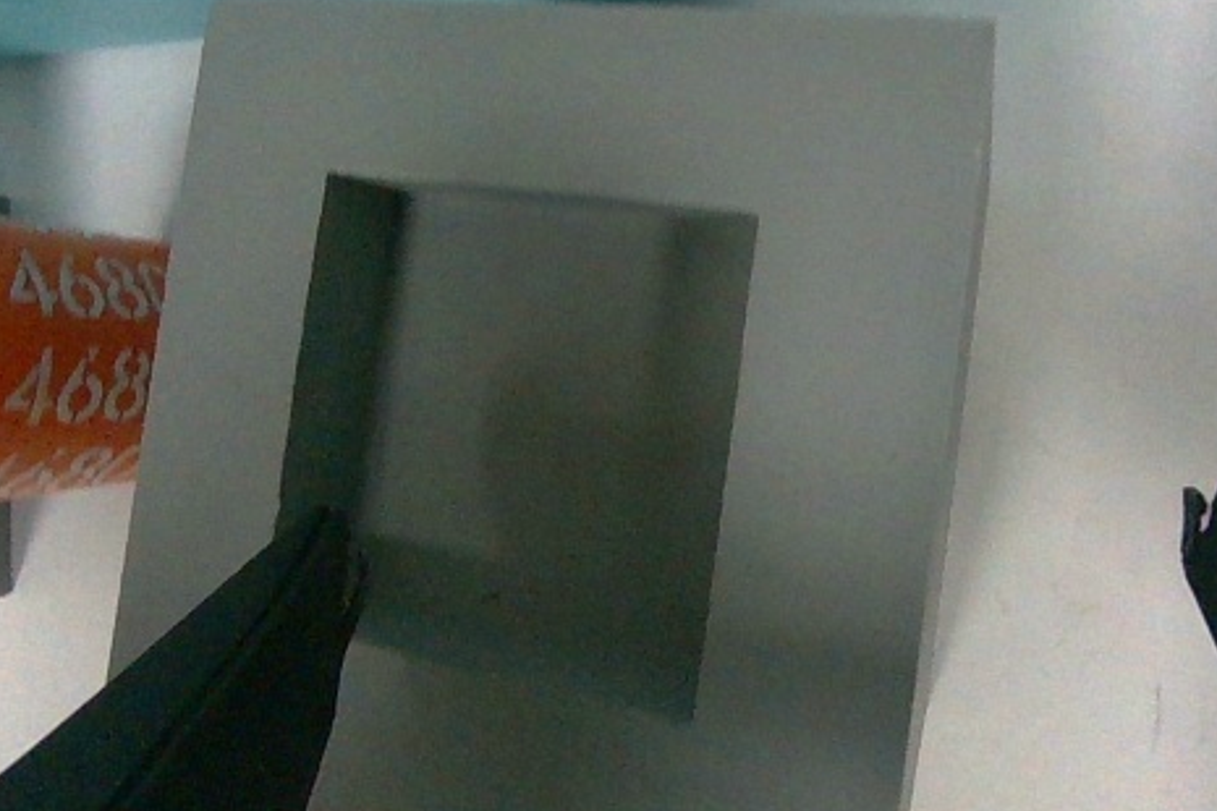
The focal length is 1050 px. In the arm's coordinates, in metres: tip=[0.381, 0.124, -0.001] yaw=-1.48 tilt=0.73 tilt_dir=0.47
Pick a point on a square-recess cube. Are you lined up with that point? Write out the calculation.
Square-recess cube: at (854, 299)
Where the gripper would land if it went straight down: (736, 513)
Offset right in the image ≈ 0.012 m
Offset up in the image ≈ 0.021 m
Image right, in the arm's axes = (cos(yaw), sin(yaw)) = (cos(-1.48), sin(-1.48)) = (0.091, -0.996)
Image up, in the arm's axes = (-sin(yaw), cos(yaw)) = (0.996, 0.091)
Move = offset right × image right + offset up × image up = 0.012 × (0.091, -0.996) + 0.021 × (0.996, 0.091) = (0.022, -0.010) m
New position = tip + move = (0.381, 0.124) + (0.022, -0.010) = (0.403, 0.114) m
Length of the move = √(0.022² + (-0.010)²) = 0.024 m
Lined up (within 0.02 m)? 0.024 ≥ 0.02, so no
